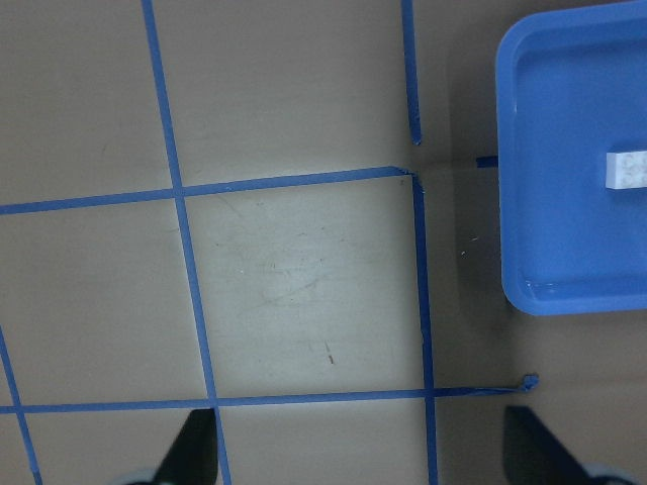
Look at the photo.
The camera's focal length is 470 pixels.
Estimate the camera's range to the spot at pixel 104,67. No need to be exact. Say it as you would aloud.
four hundred fifty-nine millimetres
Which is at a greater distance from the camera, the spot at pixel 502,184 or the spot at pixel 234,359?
the spot at pixel 234,359
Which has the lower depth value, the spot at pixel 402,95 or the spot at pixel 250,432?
the spot at pixel 402,95
